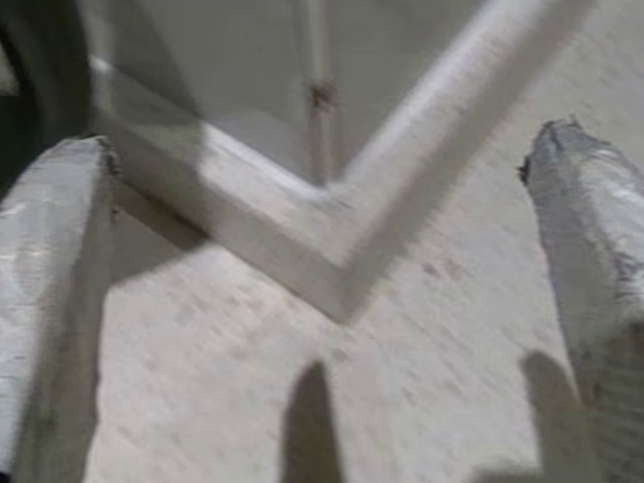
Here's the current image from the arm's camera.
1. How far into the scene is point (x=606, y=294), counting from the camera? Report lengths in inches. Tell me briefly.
Point (x=606, y=294) lies at roughly 5 inches from the camera.
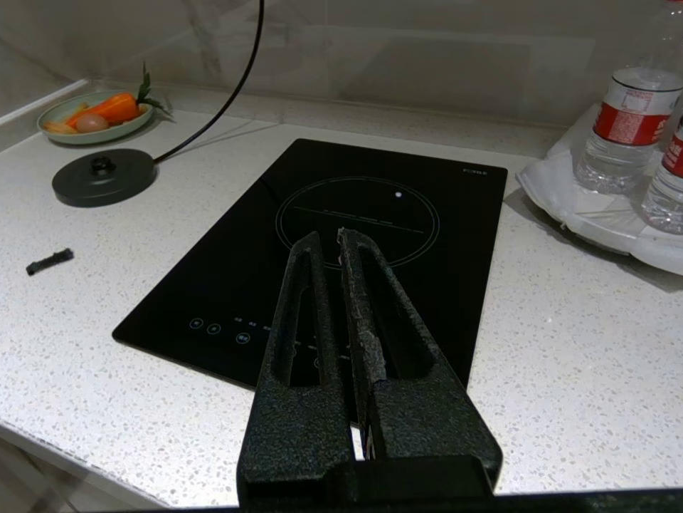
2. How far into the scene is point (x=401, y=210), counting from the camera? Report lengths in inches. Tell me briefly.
Point (x=401, y=210) lies at roughly 22 inches from the camera.
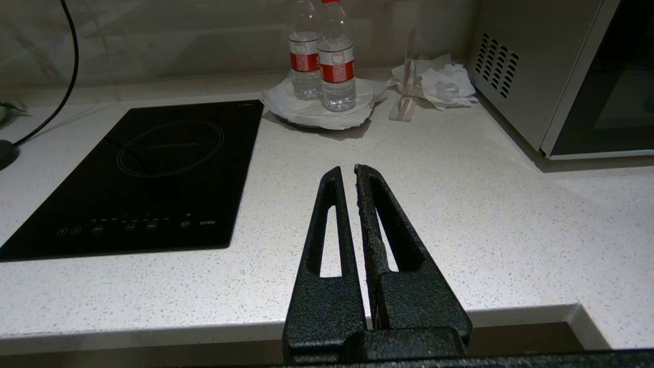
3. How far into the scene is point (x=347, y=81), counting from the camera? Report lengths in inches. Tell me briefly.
Point (x=347, y=81) lies at roughly 23 inches from the camera.
